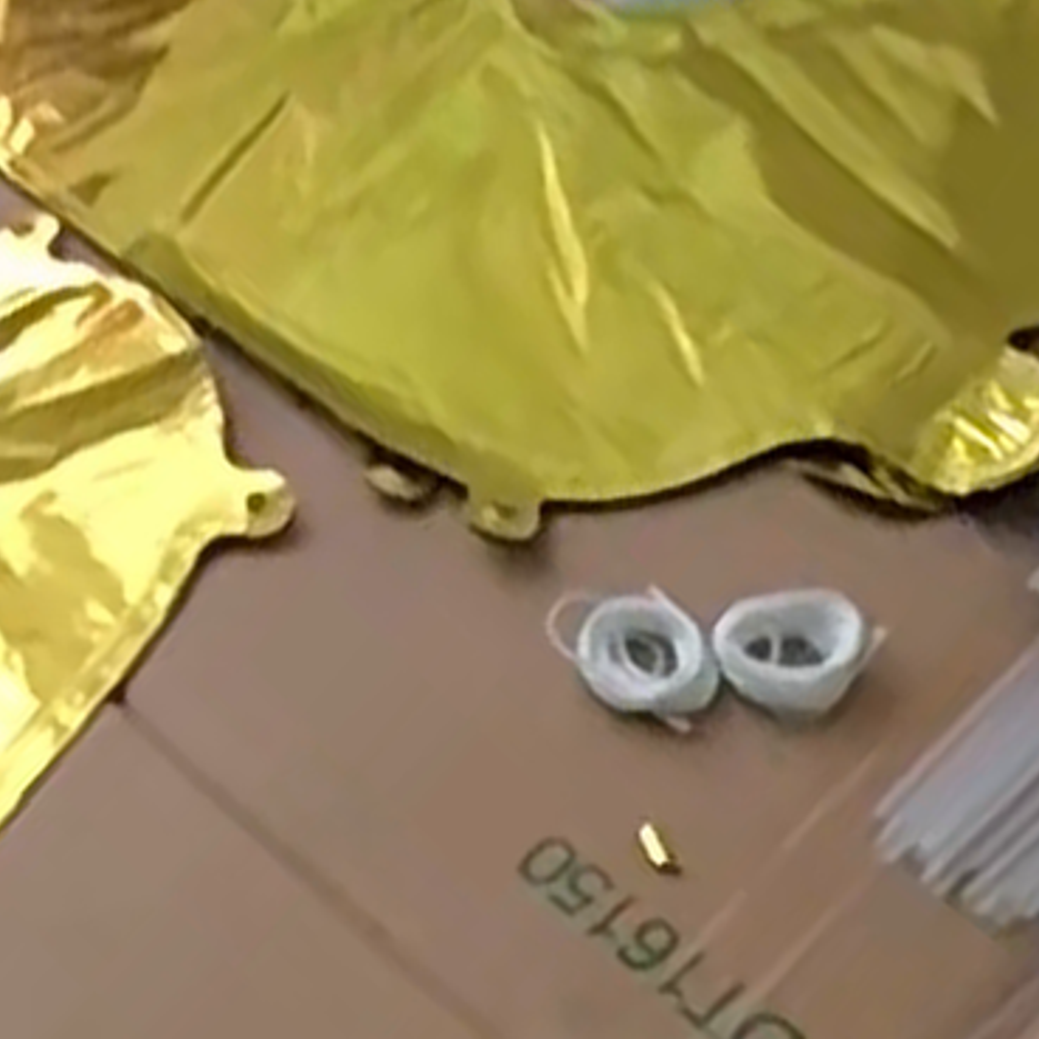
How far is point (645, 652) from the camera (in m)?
0.45
